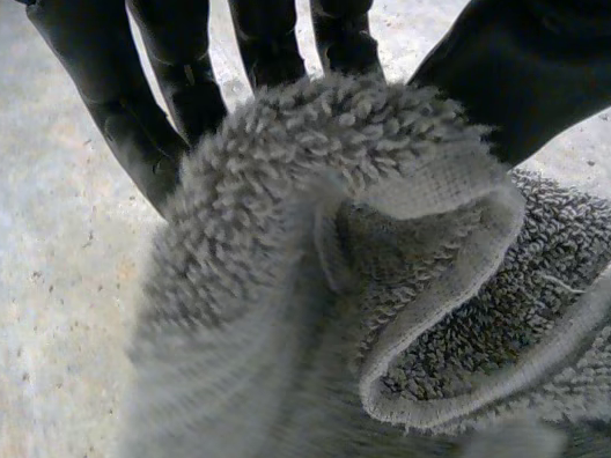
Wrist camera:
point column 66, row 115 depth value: 82.5 centimetres
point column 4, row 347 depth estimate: 58.9 centimetres
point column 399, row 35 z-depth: 86.7 centimetres
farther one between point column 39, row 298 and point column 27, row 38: Point column 27, row 38
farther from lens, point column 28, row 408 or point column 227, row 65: Point column 227, row 65
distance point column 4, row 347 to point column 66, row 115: 42.8 centimetres
